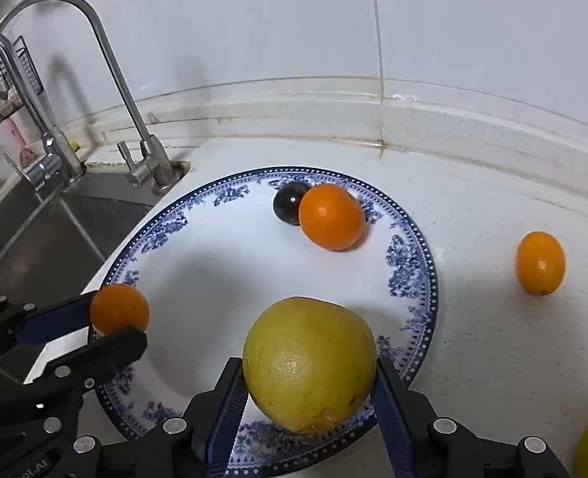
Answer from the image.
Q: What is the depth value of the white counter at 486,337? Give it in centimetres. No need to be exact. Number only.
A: 14
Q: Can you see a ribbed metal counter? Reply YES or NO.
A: NO
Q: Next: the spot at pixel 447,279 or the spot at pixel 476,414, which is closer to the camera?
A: spot at pixel 476,414
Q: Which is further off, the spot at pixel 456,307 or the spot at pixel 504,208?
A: spot at pixel 504,208
